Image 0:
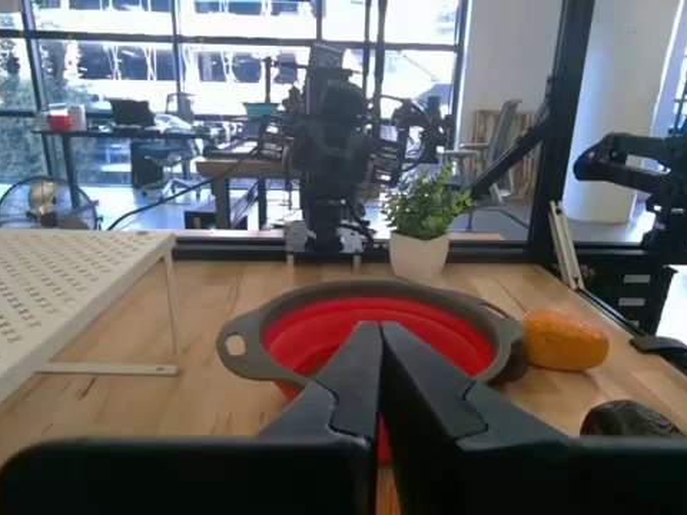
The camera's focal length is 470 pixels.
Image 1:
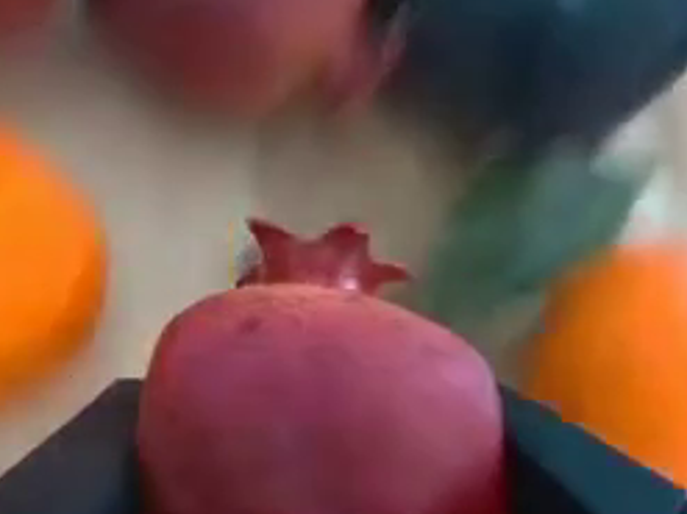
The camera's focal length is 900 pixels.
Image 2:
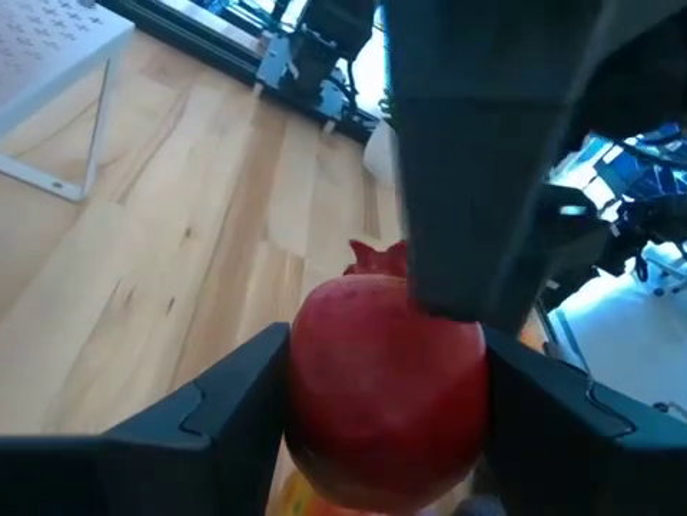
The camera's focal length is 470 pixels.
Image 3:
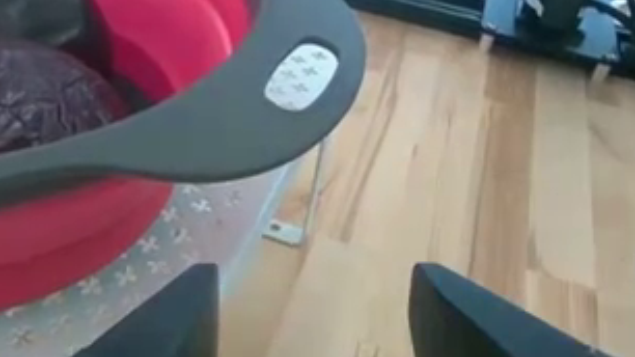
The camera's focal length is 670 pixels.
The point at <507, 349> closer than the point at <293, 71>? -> yes
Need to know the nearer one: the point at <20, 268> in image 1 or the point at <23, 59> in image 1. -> It's the point at <20, 268> in image 1.
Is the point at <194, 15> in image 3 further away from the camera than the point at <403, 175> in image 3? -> no
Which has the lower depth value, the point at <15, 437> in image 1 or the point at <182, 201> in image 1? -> The point at <15, 437> in image 1, it seems.
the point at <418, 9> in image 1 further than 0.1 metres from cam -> yes
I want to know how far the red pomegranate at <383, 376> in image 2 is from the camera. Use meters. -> Roughly 0.08 metres from the viewpoint.
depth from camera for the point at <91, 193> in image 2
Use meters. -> Looks like 0.35 metres.
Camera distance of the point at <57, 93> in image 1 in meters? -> That's 0.17 metres.
